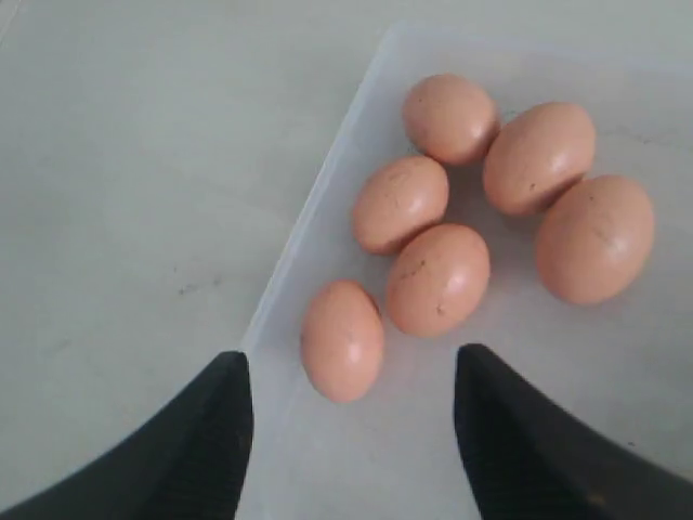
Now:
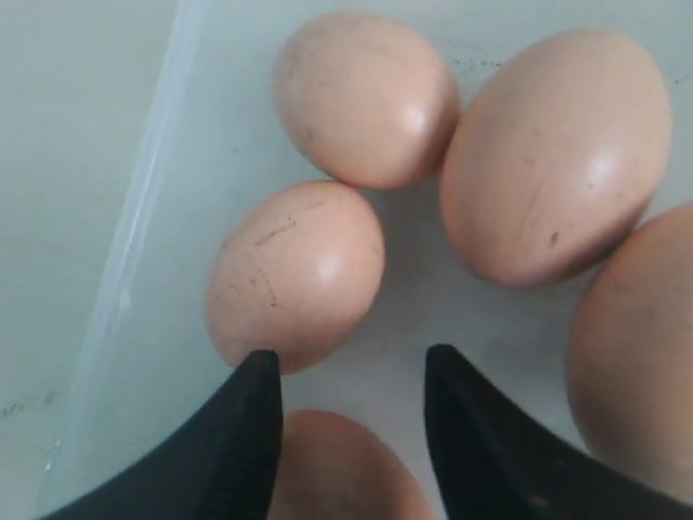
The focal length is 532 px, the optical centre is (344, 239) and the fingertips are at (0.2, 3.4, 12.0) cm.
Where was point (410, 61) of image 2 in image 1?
[480, 102]
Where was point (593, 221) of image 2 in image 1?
[552, 181]
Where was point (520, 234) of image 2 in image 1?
[516, 184]
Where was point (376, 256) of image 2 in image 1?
[445, 194]
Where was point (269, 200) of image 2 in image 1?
[395, 161]
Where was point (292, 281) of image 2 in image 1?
[405, 197]
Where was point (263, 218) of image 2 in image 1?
[393, 167]
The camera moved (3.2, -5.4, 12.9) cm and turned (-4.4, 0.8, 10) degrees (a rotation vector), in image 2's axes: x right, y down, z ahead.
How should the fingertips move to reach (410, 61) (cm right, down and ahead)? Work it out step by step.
Same point in image 1: (480, 102)
Lens distortion: small, but the point shifts too little to triangulate reliably
Depth ≈ 12.2 cm
Right of the camera = (x - centre x) × depth / focal length = (410 - 344) × 12.2 / 532 = 1.5 cm
Down from the camera = (y - centre y) × depth / focal length = (61 - 239) × 12.2 / 532 = -4.1 cm
Offset = (right, down, depth) - fingertips = (1.5, -4.1, 12.2) - (0.2, 3.4, 12.0) = (1.3, -7.5, 0.2) cm
Is that point where the fingertips would close? no
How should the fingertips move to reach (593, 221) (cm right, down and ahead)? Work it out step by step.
Same point in image 1: (552, 181)
Lens distortion: small
Without the rotation = (552, 181) rotated by (4.4, -0.8, -10) degrees = (529, 105)
Parallax in y = 105 - 221 = -116 px
Pixels from centre = 105 - 239 = -134 px
Depth = (focal length × move down - pixels from centre × move ahead) / parallax = (532 × (-5.4) - (-134) × 12.9) / (-116) = (-2872.8 - (-1728.6)) / (-116) = -1144.2 / (-116) = 9.9 cm
Right of the camera = (x - centre x) × depth / focal length = (593 - 344) × 9.9 / 532 = 4.6 cm
Down from the camera = (y - centre y) × depth / focal length = (221 - 239) × 9.9 / 532 = -0.3 cm
Offset = (right, down, depth) - fingertips = (4.6, -0.3, 9.9) - (0.2, 3.4, 12.0) = (4.4, -3.7, -2.1) cm
Is that point where the fingertips would close? no
